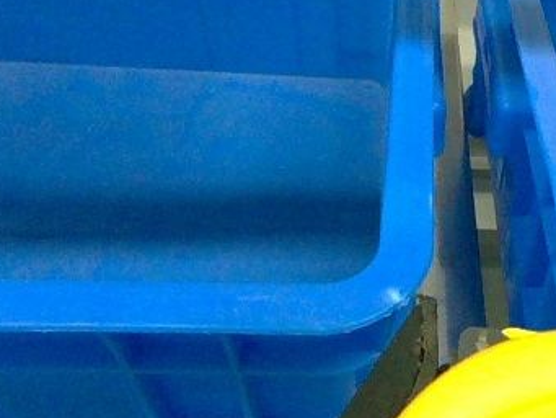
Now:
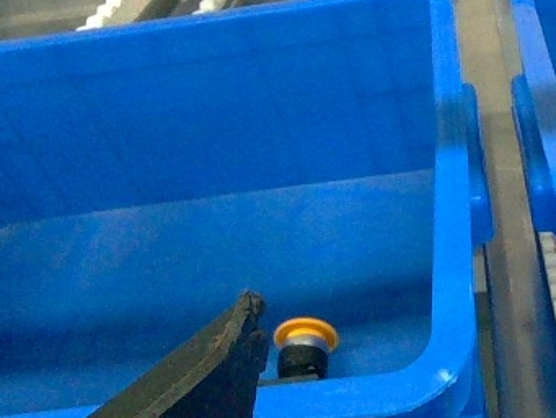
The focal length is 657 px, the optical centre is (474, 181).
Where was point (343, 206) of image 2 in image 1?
[254, 103]
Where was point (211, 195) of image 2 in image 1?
[97, 64]
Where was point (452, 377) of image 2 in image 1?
[403, 299]
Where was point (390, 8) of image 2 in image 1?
out of view
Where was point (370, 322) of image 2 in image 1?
[272, 234]
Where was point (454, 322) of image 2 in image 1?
[408, 235]
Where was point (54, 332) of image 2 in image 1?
out of view
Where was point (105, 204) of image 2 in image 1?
out of view
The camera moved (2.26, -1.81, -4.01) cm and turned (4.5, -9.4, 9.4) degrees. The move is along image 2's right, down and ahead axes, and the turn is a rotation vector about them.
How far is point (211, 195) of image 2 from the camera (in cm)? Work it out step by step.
Same point in image 1: (97, 64)
Lens distortion: small
With the camera's turn undone = (97, 64) rotated by (-4.5, 9.4, -9.4) degrees = (222, 173)
Parallax in y = 173 - 195 = -22 px
Pixels from centre = 173 - 181 = -8 px
Depth = (focal length * move down - pixels from centre * move ahead) / parallax = (657 * (-1.81) - (-8) * (-4.01)) / (-22) = (-1189.17 - 32.08) / (-22) = -1221.25 / (-22) = 55.5 cm
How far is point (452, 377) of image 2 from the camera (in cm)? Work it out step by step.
Same point in image 1: (403, 299)
Lens distortion: small
With the camera's turn undone = (403, 299) rotated by (-4.5, 9.4, -9.4) degrees = (535, 354)
Parallax in x = 535 - 452 = 83 px
Pixels from centre = 535 - 474 = 61 px
Depth = (focal length * move right - pixels from centre * move ahead) / parallax = (657 * 2.26 - 61 * (-4.01)) / 83 = (1484.82 - (-244.61)) / 83 = 1729.43 / 83 = 20.8 cm
